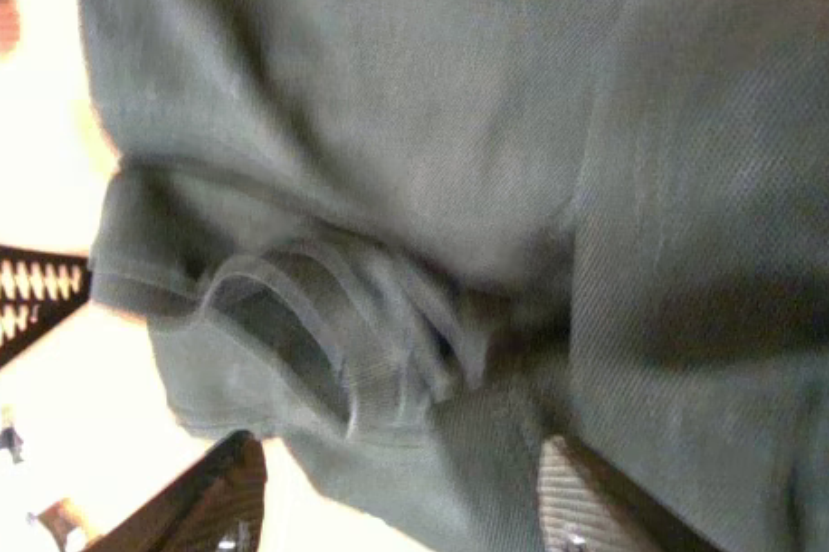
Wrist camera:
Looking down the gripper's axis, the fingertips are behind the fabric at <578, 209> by fifty-eight millimetres.
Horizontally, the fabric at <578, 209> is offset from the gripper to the right.
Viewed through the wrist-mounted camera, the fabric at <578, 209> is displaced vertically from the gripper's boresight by twenty-three millimetres up.
